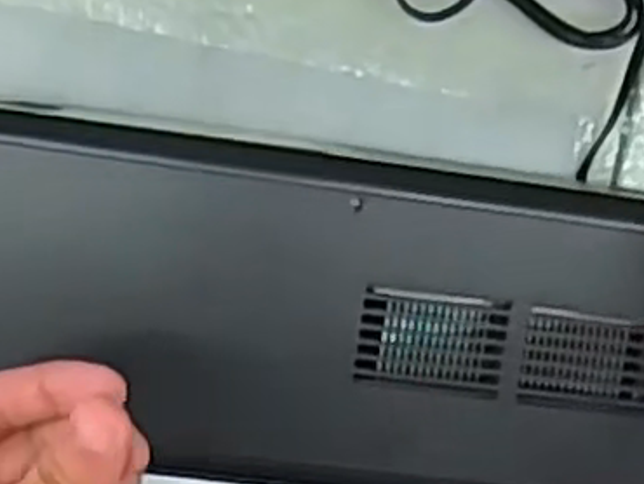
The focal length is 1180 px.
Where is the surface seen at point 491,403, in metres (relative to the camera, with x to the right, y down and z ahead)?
(0.068, 0.065, 0.474)

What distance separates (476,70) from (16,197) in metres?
0.285

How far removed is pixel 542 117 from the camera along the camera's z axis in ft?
2.152

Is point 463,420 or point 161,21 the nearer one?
point 463,420

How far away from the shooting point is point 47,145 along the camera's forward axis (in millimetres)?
462

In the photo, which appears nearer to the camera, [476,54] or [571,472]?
[571,472]

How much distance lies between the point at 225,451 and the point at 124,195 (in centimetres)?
11.3

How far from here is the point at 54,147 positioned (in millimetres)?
463

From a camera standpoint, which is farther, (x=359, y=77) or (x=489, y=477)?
(x=359, y=77)

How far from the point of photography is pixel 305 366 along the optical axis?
48.4cm

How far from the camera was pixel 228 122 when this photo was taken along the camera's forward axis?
65.3cm

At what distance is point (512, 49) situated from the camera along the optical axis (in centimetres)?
64.4

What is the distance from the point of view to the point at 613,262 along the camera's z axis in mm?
478

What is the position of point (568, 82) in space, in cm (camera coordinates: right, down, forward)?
(13.4, -8.7, 65.0)

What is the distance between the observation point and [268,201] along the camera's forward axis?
47.8 centimetres

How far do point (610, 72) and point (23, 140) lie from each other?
1.098 ft

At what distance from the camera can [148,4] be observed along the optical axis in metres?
0.635

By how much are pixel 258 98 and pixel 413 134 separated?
0.286ft

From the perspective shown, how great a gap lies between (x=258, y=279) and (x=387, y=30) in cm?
21.1

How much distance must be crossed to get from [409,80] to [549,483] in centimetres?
25.3

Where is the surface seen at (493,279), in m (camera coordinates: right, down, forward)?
(0.070, 0.015, 0.481)
